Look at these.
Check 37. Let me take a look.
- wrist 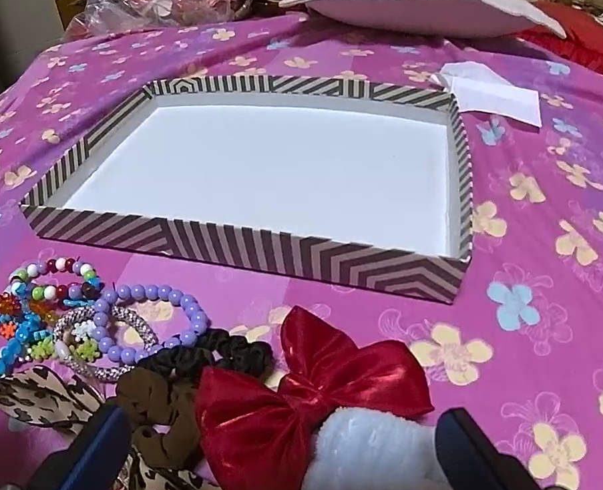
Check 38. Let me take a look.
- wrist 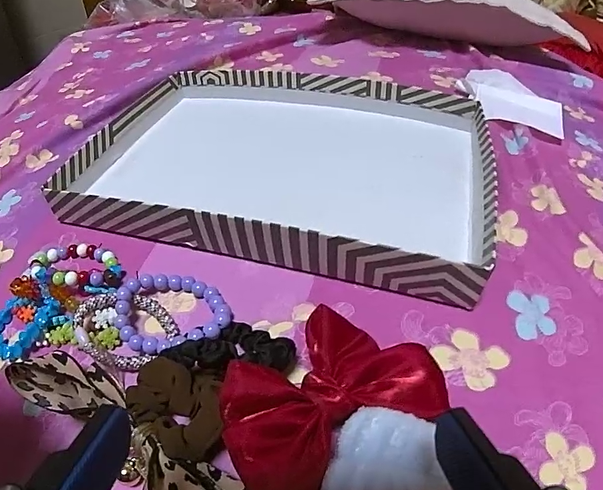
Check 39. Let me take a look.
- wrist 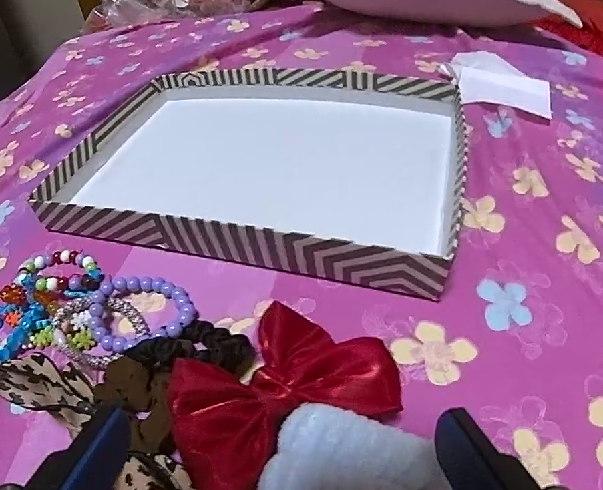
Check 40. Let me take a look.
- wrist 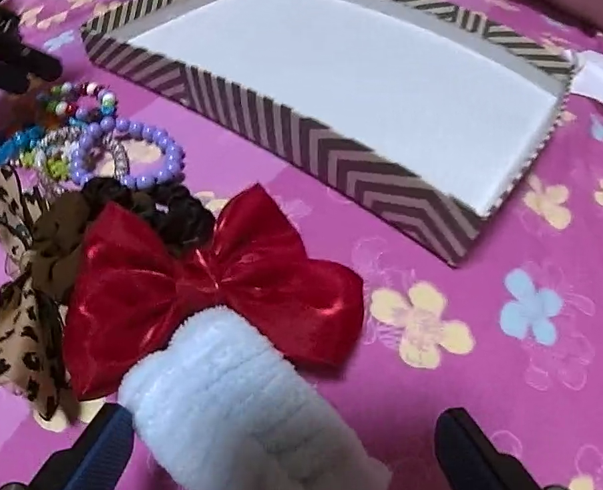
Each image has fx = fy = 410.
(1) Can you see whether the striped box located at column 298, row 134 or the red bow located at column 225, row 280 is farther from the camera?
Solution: The striped box.
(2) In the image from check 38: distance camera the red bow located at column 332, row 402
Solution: ~16.7 cm.
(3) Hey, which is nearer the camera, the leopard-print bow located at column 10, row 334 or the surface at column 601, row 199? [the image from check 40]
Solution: The leopard-print bow located at column 10, row 334.
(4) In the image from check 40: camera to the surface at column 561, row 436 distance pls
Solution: ~13.2 cm.
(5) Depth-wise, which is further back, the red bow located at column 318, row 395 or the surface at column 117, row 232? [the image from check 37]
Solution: The surface at column 117, row 232.
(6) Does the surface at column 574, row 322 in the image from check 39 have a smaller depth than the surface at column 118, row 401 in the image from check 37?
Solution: No.
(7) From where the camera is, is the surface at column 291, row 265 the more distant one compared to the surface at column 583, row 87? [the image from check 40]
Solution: No.
